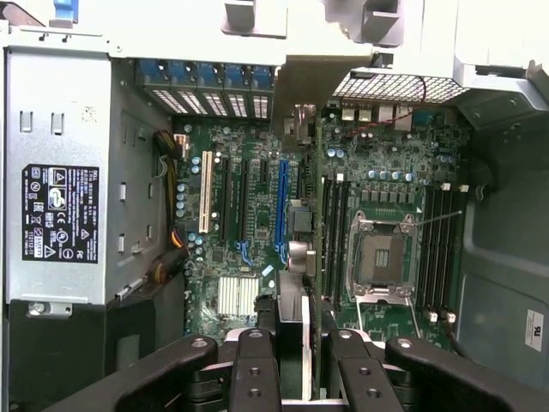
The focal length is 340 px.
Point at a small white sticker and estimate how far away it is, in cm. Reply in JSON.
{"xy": [534, 319], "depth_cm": 27.4}
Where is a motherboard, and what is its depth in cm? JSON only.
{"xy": [395, 179], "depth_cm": 37.0}
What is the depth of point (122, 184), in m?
0.245
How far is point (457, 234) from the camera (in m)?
0.375
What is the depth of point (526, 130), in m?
0.284
